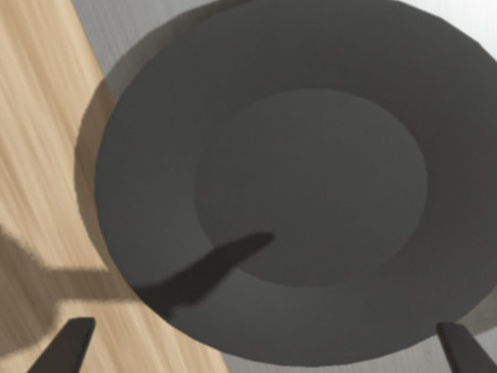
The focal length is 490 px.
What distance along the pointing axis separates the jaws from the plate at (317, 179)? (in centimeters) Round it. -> Still 7 centimeters.
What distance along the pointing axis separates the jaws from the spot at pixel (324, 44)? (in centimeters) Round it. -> Still 6 centimeters.
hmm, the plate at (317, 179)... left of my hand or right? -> Right, I think.
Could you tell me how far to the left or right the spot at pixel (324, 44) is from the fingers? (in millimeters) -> Something like 19 millimeters right.
